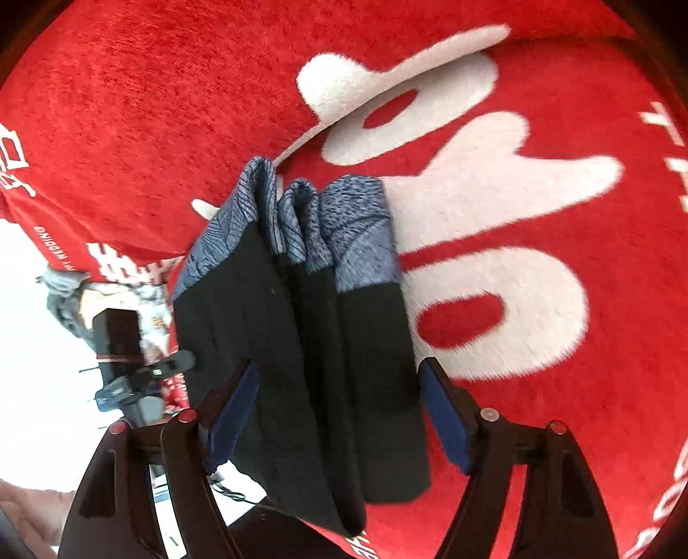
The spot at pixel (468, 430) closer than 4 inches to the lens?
Yes.
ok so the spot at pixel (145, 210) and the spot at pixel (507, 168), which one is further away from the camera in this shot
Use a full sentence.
Between the spot at pixel (507, 168) and the spot at pixel (145, 210), the one that lies farther from the camera is the spot at pixel (145, 210).
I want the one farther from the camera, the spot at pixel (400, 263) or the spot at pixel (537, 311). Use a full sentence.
For the spot at pixel (400, 263) versus the spot at pixel (537, 311), the deeper object is the spot at pixel (400, 263).
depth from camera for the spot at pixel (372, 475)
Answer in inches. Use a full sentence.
The distance from the camera to the spot at pixel (372, 475) comes out to 4.7 inches.
